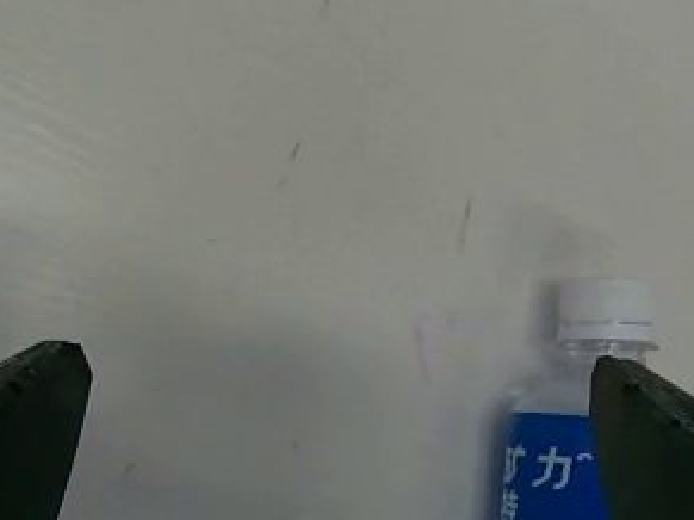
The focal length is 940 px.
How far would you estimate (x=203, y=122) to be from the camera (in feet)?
0.924

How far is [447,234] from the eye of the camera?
313 mm

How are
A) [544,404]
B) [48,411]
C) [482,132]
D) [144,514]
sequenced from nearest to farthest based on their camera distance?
[48,411]
[144,514]
[544,404]
[482,132]

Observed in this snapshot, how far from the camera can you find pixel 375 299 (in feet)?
0.990

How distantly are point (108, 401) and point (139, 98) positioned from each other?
88 millimetres

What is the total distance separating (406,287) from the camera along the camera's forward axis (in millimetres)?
306

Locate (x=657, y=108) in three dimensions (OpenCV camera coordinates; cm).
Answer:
(11.7, -5.7, 34.9)

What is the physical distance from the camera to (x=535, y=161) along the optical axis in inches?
12.88

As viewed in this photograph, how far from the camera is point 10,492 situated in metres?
0.123

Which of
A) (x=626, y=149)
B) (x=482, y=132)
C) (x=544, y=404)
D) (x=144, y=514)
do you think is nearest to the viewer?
(x=144, y=514)

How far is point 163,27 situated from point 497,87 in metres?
0.115

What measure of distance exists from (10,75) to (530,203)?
0.173m

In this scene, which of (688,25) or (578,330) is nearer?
(578,330)

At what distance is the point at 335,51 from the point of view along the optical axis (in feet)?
0.981

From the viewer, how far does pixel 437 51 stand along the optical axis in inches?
12.33

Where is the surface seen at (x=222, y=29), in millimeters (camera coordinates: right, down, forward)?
(-37, -70, 285)

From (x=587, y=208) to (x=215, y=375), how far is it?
0.147 metres

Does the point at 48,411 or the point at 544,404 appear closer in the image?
the point at 48,411

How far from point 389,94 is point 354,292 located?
0.066m

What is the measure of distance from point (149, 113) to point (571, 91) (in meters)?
0.151

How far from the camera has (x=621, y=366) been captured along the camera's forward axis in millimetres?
134

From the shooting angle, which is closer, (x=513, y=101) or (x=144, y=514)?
(x=144, y=514)

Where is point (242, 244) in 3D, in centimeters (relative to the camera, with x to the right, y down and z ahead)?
(-3.1, -0.5, 28.5)
